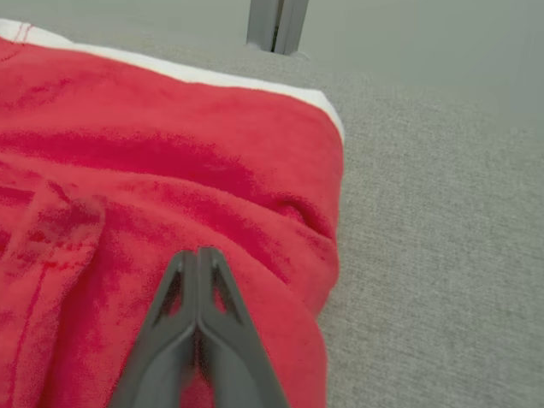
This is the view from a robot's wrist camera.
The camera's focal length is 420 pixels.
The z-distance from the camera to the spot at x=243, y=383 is 6.6 cm.
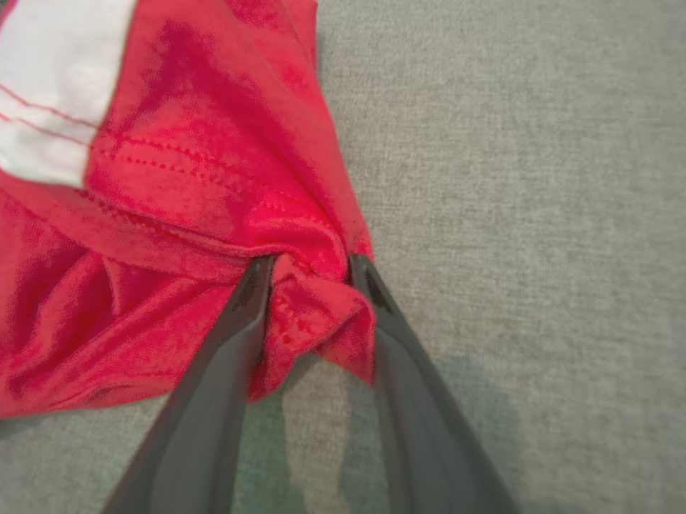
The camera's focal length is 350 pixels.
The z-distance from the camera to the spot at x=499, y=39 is 11.3 cm.
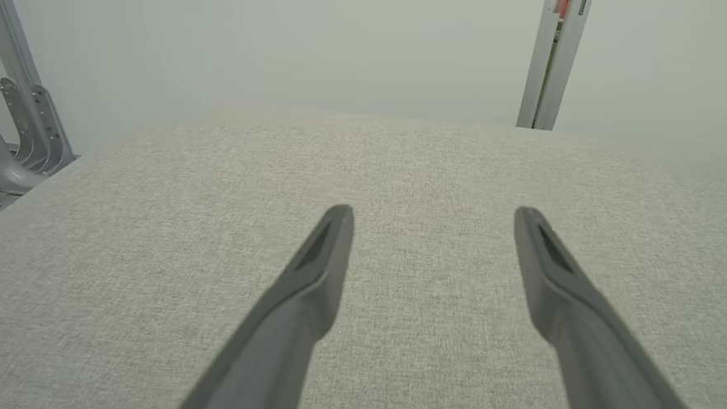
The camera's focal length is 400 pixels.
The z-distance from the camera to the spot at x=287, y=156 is 37.9 cm.
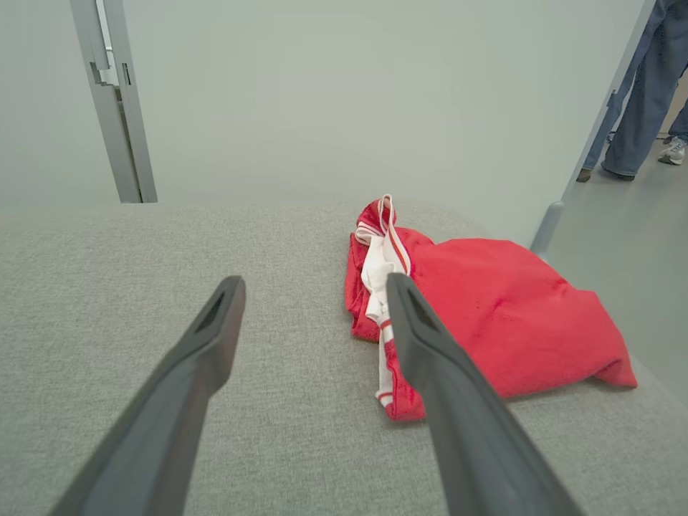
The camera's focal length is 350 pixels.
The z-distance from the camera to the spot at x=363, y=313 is 26.7 cm.
